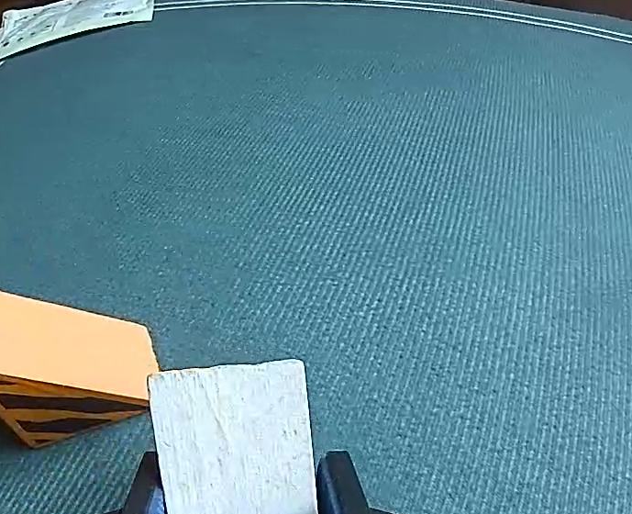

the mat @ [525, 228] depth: 185 mm.
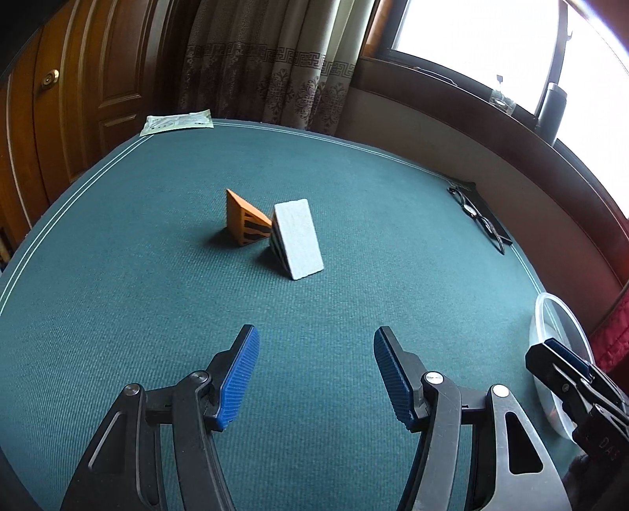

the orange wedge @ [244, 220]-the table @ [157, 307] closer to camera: The table.
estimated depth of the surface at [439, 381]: 71 mm.
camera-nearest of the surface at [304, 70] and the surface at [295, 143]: The surface at [295, 143].
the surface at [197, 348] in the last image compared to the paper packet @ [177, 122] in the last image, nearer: The surface at [197, 348] in the last image.
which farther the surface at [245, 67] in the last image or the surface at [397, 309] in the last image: The surface at [245, 67] in the last image.
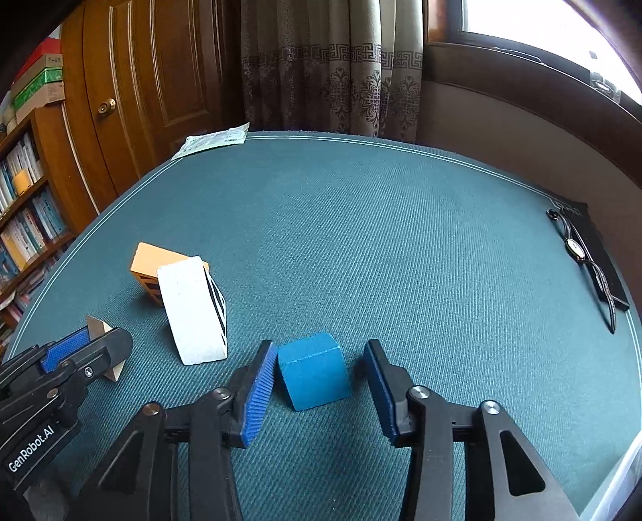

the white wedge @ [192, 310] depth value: 122 mm.
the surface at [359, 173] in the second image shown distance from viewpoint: 355 mm.
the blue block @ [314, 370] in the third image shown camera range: 107 mm.
